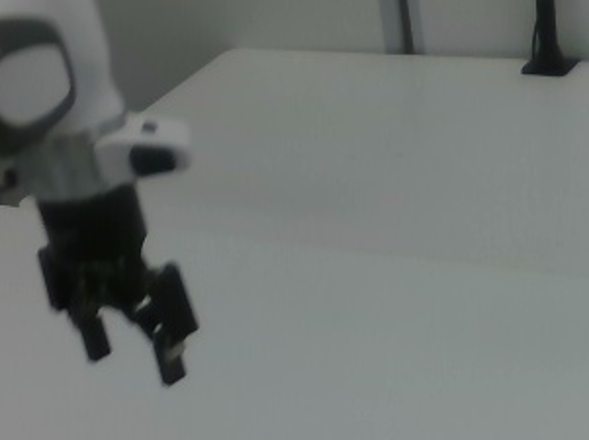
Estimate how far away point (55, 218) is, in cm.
87.2
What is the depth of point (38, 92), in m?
0.769
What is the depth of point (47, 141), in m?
0.833
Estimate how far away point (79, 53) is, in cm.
81.7
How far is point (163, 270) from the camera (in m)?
0.886
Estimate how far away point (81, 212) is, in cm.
86.6
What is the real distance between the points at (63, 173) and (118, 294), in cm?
10.9
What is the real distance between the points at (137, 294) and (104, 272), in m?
0.030
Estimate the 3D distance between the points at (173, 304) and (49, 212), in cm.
11.2
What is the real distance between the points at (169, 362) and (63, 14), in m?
0.274
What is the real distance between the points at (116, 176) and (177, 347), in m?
0.145
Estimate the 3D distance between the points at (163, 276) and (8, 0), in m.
0.225
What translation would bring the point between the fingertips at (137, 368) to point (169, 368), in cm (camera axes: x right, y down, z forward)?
3.3, -0.2, -4.3
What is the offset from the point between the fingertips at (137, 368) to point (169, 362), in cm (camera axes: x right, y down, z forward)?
3.4, -0.7, -4.7
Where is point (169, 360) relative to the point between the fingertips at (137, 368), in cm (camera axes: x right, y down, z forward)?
3.4, -0.8, -4.8
